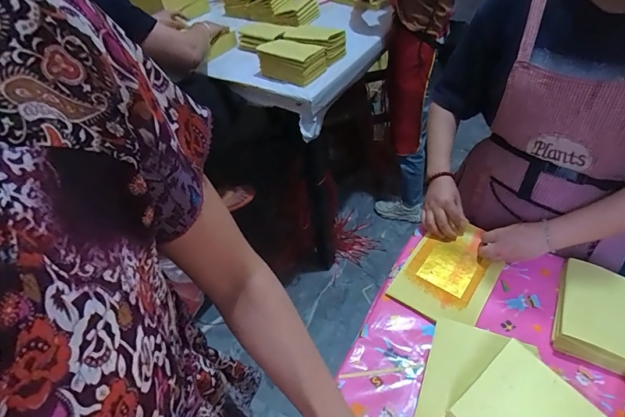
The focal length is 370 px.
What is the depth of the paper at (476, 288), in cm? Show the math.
Opposite edges: (474, 226), (425, 316)
Physical size ≈ 19.6 cm
Size in pixels = √((474 − 425)² + (316 − 226)²) = 102 px
Depth = focal length × physical size ÷ size in pixels = 370 × 19.6 ÷ 102 = 71.1 cm
